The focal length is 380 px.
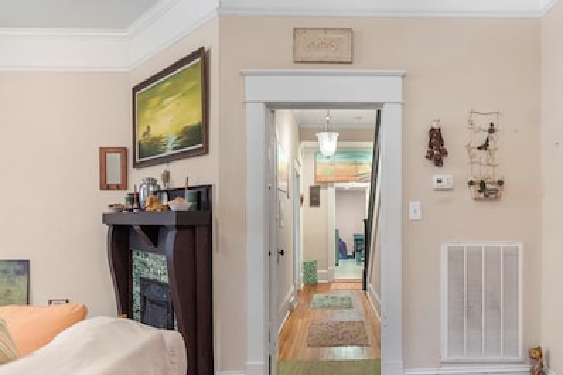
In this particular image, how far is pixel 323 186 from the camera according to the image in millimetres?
6574

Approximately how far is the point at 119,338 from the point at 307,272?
16.3 ft

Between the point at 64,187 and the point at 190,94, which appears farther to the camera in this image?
the point at 64,187

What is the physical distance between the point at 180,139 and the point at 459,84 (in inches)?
78.0

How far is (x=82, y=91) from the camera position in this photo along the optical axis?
3608 millimetres

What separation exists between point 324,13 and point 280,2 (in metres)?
0.29

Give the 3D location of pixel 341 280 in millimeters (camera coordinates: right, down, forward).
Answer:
(1102, 1675, 6549)

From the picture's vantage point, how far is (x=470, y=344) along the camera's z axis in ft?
7.37

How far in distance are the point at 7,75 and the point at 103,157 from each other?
1.07 metres

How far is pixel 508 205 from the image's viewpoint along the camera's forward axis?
228 centimetres

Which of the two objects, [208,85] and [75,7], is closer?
[208,85]

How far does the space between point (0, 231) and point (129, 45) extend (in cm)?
194

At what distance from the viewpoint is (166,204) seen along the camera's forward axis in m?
2.78

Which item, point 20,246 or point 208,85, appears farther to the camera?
point 20,246

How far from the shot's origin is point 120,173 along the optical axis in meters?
3.52

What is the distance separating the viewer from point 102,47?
359cm

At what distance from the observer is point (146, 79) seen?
10.8ft

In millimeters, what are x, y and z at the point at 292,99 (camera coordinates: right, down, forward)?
(89, -561, 2496)

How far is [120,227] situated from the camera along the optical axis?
3.12 meters

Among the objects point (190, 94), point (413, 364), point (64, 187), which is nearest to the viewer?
point (413, 364)

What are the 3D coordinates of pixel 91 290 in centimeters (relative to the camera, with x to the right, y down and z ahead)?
(-160, 90, 349)

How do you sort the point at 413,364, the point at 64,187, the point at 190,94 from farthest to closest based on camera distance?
the point at 64,187, the point at 190,94, the point at 413,364

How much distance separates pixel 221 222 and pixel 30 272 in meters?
2.08
